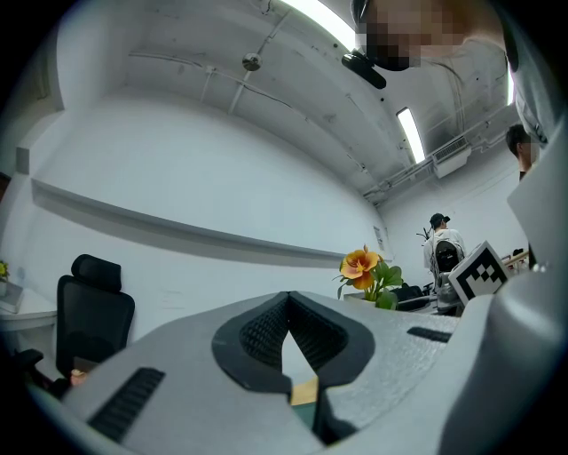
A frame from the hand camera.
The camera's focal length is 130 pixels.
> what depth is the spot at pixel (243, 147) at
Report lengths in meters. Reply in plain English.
1.32 m.
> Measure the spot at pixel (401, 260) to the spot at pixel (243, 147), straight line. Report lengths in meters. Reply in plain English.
I'd say 4.12 m.
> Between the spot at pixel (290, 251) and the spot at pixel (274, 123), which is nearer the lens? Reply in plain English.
The spot at pixel (290, 251) is nearer the lens.
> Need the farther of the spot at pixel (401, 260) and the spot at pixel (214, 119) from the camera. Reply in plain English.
Farther: the spot at pixel (401, 260)
